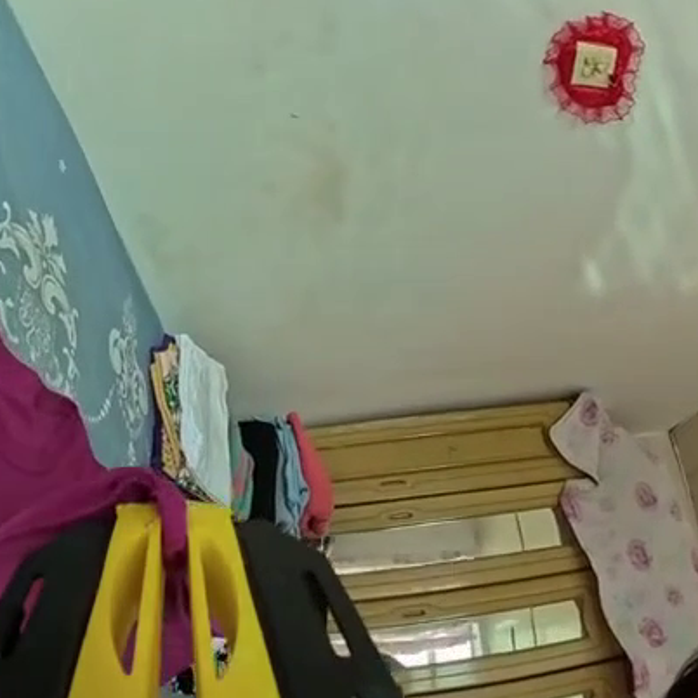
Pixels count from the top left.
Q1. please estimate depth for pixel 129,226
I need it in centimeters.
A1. about 144 centimeters

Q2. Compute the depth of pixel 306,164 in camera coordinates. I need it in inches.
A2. about 58 inches

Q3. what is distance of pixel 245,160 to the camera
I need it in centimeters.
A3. about 140 centimeters

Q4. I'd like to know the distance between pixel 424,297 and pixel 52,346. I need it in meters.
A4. about 1.55 meters

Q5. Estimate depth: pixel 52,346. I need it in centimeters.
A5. about 81 centimeters

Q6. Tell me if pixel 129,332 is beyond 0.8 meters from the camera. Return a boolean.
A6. true

